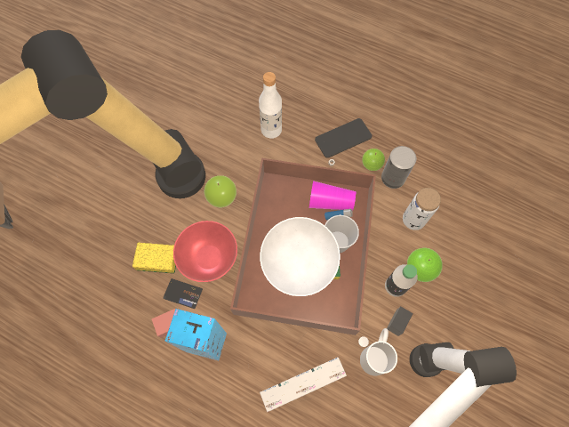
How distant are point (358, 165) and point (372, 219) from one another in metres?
0.165

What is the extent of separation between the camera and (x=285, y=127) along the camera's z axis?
1.334 metres

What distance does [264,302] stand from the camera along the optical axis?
1139mm

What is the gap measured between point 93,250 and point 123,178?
0.213 m

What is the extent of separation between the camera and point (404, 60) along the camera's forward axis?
1429 mm

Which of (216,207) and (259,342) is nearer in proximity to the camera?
(259,342)

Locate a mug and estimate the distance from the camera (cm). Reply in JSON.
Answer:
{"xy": [379, 357], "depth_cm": 109.0}

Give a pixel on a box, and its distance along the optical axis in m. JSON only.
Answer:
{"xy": [302, 384], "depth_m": 1.032}

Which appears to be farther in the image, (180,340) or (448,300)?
(448,300)

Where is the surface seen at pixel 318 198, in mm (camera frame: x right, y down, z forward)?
(87, -37, 1178)

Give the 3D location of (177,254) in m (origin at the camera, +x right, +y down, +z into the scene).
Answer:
(-0.265, 0.102, 1.142)

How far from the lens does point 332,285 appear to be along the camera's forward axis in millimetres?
1156

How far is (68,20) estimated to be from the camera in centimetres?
148.4

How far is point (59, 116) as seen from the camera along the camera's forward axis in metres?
0.776

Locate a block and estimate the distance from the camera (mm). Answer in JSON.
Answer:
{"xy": [399, 321], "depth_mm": 1079}

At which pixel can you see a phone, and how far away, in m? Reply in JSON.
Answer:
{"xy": [343, 138], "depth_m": 1.312}

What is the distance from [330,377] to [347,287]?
22.4cm

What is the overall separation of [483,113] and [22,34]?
1444 millimetres

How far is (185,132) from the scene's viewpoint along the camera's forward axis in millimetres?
1326

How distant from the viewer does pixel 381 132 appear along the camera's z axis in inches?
52.35

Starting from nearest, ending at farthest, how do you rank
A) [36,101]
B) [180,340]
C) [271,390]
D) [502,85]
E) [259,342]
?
[36,101]
[180,340]
[271,390]
[259,342]
[502,85]
